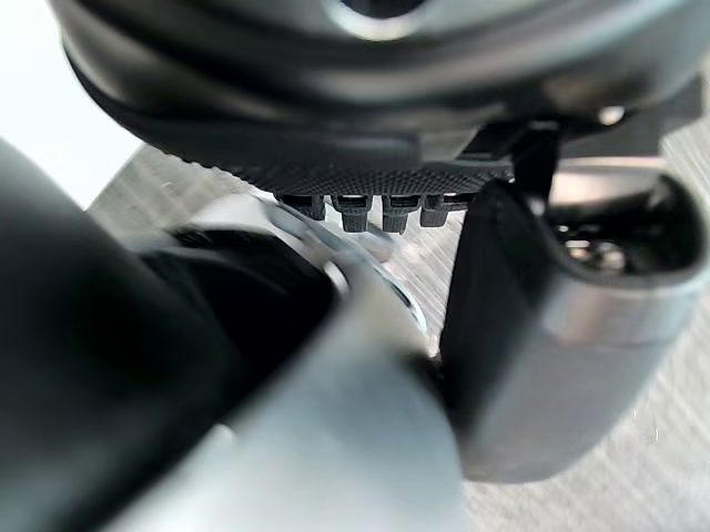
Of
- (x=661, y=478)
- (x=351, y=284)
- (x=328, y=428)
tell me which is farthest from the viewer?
(x=661, y=478)

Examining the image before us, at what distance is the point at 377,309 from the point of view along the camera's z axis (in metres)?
0.093

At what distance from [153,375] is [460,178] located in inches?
2.48

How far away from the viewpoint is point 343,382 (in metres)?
0.066

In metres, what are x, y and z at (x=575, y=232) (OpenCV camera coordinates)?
(0.029, -0.007, 0.048)

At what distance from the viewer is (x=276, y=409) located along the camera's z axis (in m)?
0.056

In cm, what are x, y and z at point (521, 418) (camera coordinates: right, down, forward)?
(2.7, 2.5, 6.1)

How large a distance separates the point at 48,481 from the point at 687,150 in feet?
2.711

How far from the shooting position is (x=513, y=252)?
0.050 m

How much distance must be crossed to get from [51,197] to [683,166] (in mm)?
808

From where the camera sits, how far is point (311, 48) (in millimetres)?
39

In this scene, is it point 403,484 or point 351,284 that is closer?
point 403,484

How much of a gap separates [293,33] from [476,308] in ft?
0.161

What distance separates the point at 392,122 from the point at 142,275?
5.5 cm

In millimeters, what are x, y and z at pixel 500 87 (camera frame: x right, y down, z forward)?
(16, -24, 41)

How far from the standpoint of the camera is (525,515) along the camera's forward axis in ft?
2.508

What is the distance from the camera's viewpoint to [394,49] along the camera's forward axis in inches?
1.50

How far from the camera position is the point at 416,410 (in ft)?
0.233

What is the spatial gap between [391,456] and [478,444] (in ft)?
0.071

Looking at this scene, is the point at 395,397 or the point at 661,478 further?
the point at 661,478

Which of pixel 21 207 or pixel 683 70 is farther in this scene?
pixel 21 207

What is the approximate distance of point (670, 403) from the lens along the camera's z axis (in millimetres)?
684

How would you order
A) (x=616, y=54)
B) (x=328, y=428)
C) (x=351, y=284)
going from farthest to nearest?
(x=351, y=284), (x=328, y=428), (x=616, y=54)
